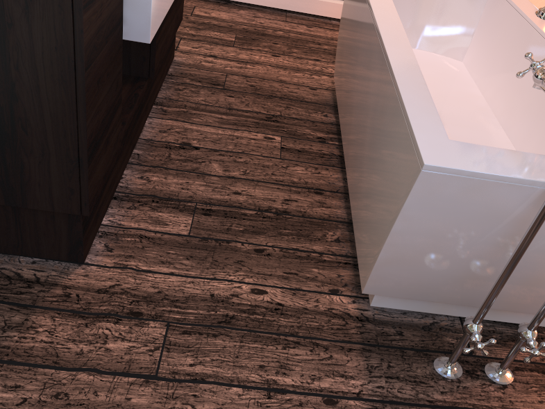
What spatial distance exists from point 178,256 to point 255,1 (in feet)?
9.22

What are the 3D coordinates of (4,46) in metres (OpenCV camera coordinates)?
(-0.62, -0.36, 1.45)

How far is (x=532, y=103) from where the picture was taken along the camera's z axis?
237cm

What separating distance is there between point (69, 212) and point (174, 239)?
0.41 m

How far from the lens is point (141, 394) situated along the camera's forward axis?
155cm

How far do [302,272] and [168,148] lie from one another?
34.5 inches

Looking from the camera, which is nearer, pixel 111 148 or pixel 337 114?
pixel 111 148

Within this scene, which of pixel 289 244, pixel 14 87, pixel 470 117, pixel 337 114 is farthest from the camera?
pixel 337 114

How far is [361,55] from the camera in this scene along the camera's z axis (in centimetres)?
236

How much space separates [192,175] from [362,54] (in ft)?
2.61

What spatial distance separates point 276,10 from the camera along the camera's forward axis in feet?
14.4

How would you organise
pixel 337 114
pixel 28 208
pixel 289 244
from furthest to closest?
pixel 337 114 → pixel 289 244 → pixel 28 208

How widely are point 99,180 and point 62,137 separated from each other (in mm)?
252

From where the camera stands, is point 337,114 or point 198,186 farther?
point 337,114

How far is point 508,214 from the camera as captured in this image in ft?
4.74

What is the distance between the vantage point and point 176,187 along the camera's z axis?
2.33m

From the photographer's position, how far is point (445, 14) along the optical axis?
10.3 feet

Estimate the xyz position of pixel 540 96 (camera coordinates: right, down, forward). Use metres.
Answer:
(1.02, -0.41, 2.33)

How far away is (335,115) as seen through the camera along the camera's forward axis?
3081 mm

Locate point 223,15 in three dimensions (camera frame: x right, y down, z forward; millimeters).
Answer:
(-322, -1236, 4099)

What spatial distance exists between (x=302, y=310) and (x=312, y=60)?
2.15 m

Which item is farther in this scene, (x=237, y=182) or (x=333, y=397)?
(x=237, y=182)

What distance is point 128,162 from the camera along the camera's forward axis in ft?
7.93
